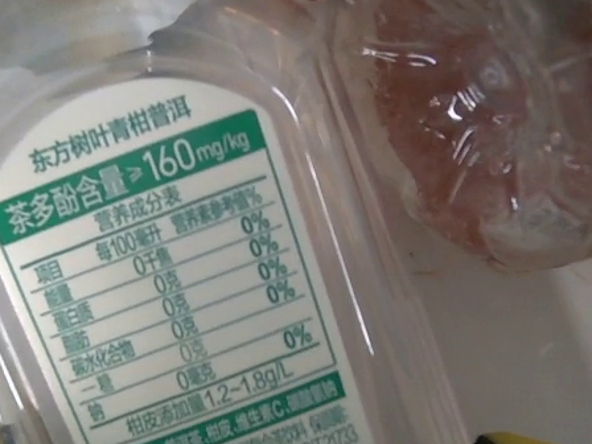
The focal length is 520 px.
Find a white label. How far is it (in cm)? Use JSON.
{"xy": [144, 227], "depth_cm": 6.1}
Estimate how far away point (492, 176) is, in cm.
6.8
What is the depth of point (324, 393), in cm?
6.3
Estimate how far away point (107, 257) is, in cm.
6.1
